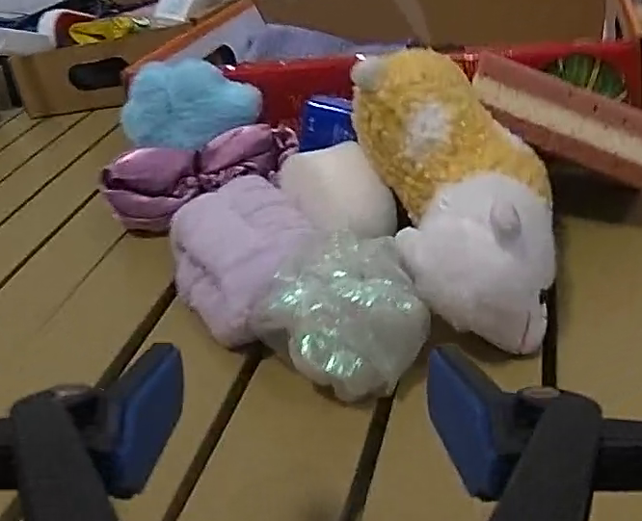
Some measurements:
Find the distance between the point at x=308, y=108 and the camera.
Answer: 14 in.
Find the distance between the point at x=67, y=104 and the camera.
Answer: 26 in.
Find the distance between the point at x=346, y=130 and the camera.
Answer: 14 in.
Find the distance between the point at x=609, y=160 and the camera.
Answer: 12 in.
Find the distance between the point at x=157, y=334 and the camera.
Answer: 13 in.
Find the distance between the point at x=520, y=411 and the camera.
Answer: 4 in.
